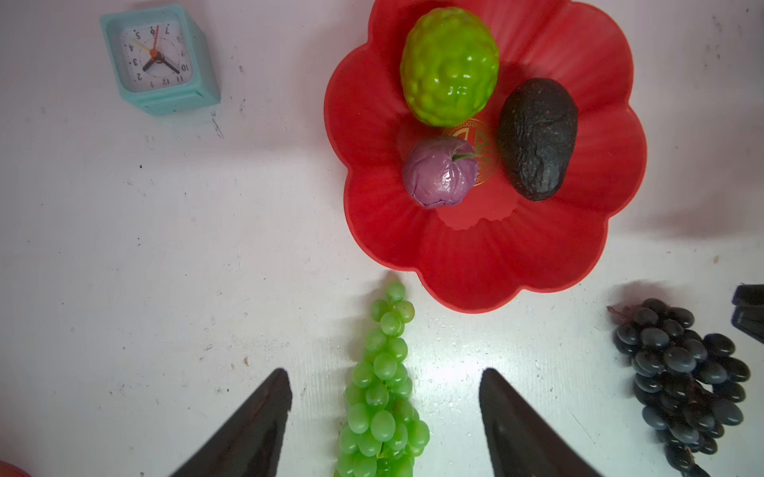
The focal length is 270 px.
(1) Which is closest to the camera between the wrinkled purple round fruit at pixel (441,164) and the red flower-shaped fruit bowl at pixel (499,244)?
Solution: The wrinkled purple round fruit is in front.
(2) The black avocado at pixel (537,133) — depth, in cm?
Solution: Maybe 20.5 cm.
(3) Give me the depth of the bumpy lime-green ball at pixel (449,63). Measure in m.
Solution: Somewhere near 0.184 m.
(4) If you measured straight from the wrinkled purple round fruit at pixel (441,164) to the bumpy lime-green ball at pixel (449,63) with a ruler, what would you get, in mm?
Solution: Around 63 mm.
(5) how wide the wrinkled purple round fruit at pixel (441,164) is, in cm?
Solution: roughly 5.7 cm
